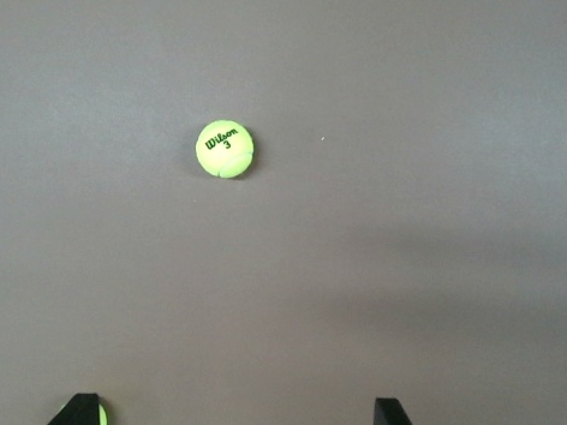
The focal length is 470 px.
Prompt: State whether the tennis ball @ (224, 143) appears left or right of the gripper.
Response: left

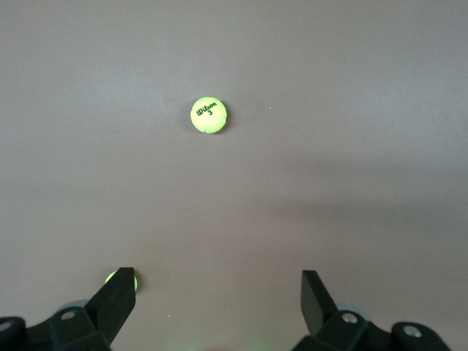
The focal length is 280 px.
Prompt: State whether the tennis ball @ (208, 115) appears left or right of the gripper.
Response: left

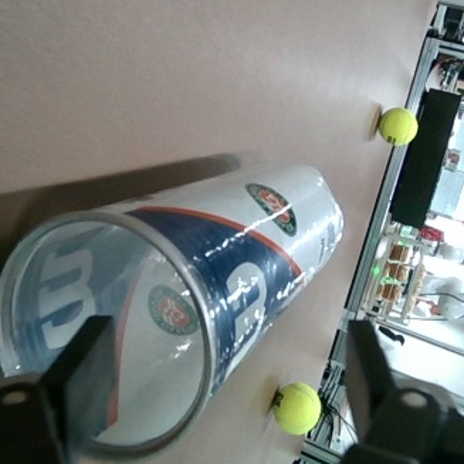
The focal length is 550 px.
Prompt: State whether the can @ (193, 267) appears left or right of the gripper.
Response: left

